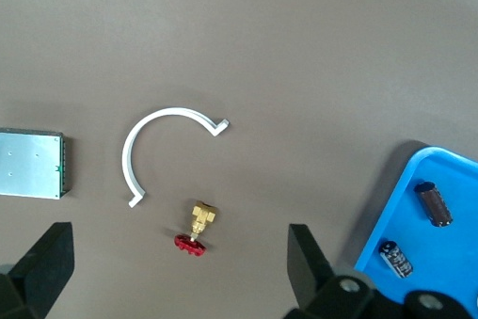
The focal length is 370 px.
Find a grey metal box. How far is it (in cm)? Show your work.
Pixel: (22, 162)
Edges: (19, 195), (24, 130)
Size in pixels = √((24 − 19)² + (195 − 130)²) = 65 px
Physical size ≈ 10.1 cm
Distance from the camera = focal length × physical size / size in pixels = 370 × 10.1 / 65 = 57.5 cm
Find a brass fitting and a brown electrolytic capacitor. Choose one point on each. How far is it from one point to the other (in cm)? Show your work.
Brass fitting: pixel (203, 214), depth ≈ 55.5 cm
Brown electrolytic capacitor: pixel (438, 212), depth ≈ 53.0 cm
Offset in the image plane ≈ 34.4 cm
Depth offset = 55.5 − 53.0 = 2.5 cm
Total distance = √(offset in the image plane² + depth offset²) = √(34.4² + 2.5²) = 34.5 cm
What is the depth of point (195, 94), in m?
0.562
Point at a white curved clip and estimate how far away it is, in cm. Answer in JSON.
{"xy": [214, 129], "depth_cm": 54.4}
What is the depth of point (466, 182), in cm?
54.8
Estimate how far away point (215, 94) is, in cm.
56.0
